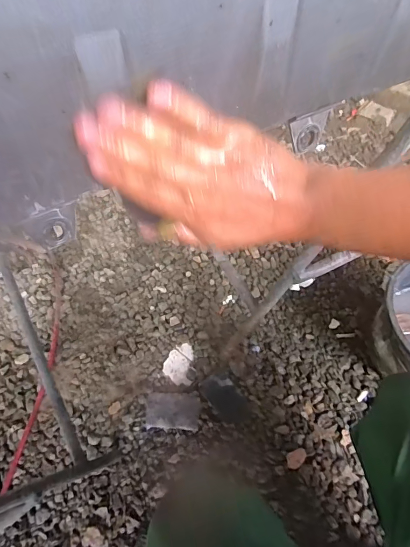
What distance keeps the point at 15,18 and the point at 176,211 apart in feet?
0.50

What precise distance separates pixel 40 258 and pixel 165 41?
0.96m

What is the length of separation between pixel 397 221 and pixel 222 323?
71.9cm

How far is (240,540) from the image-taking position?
465 mm

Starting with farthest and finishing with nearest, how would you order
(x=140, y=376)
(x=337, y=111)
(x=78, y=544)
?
(x=337, y=111) > (x=140, y=376) > (x=78, y=544)

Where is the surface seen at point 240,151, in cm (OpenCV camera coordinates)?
(2.5, -8.9, 27.1)

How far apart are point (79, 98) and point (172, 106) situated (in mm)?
62

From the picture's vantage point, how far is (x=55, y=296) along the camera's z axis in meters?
1.00

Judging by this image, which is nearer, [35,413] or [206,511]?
[206,511]

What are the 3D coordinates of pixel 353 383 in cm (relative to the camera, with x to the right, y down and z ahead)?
(32.6, 23.9, 87.9)

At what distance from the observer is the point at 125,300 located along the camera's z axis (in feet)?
3.24

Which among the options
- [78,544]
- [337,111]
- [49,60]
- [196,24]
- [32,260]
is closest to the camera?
[49,60]

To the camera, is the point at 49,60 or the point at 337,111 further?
the point at 337,111

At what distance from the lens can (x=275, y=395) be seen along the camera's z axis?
34.03 inches

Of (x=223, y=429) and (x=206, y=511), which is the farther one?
(x=223, y=429)

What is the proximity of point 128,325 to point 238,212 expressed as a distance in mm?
727

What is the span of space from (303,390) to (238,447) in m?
0.19

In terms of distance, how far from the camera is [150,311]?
3.169ft

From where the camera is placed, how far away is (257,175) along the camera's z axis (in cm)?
27.8

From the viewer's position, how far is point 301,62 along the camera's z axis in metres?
0.28

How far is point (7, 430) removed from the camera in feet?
2.75

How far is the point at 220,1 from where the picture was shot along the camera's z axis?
221mm

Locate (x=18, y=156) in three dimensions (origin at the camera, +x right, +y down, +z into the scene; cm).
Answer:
(-11.6, -7.3, 22.3)
